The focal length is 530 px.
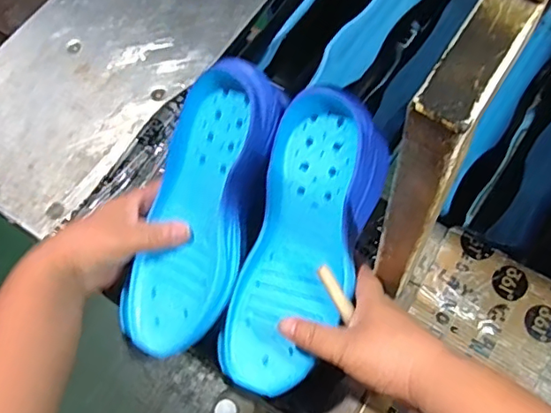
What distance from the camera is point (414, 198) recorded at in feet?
0.89

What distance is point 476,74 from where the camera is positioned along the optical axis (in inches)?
8.21

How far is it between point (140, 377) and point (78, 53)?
755mm

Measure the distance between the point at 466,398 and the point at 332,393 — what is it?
20.2 cm

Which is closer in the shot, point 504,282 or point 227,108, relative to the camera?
point 227,108

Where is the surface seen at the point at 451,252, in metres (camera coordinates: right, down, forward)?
(0.173, 0.046, 0.516)

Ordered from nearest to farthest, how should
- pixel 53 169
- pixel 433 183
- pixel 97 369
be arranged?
1. pixel 433 183
2. pixel 53 169
3. pixel 97 369

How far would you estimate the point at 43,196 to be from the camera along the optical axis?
58.9cm

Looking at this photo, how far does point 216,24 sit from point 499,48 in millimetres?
497

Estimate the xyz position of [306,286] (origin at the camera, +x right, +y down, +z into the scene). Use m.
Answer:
(0.025, 0.064, 0.430)

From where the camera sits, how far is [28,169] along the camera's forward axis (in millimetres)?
599

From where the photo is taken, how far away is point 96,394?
1158mm

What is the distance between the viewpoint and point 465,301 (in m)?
0.50

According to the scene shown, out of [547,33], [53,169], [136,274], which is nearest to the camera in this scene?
[136,274]

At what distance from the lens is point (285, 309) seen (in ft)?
1.42

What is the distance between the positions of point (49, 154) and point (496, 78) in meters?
0.52

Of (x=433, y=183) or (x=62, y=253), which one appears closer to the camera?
(x=433, y=183)

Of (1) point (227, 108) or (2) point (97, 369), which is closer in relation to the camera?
(1) point (227, 108)

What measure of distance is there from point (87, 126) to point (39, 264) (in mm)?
227

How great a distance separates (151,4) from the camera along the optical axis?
2.208 feet

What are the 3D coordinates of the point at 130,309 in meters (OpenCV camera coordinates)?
(-0.122, 0.086, 0.458)

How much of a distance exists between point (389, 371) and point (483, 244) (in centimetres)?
24.2

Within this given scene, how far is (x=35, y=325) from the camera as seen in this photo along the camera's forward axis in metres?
0.42
